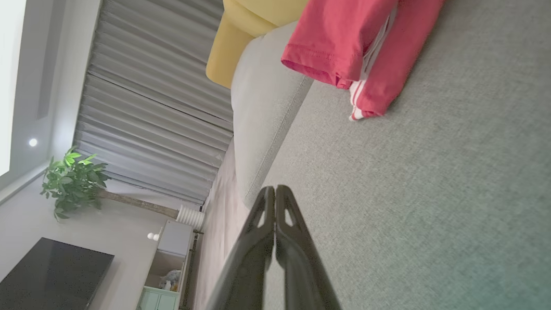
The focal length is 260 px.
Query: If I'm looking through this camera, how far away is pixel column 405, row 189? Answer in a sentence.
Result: From the viewpoint of this photo, pixel column 405, row 189 is 158 millimeters away.
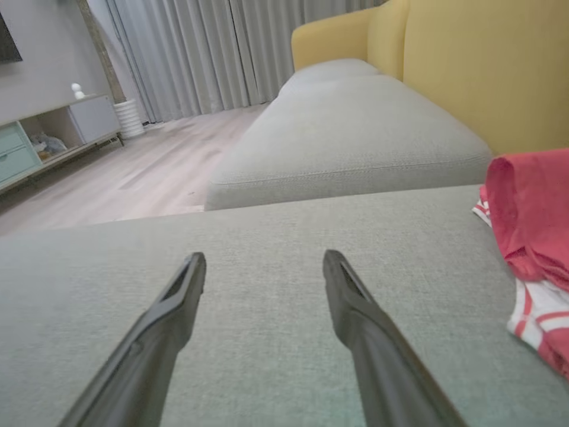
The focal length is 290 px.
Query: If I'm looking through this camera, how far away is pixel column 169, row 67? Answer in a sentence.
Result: From the viewpoint of this photo, pixel column 169, row 67 is 3436 millimeters away.
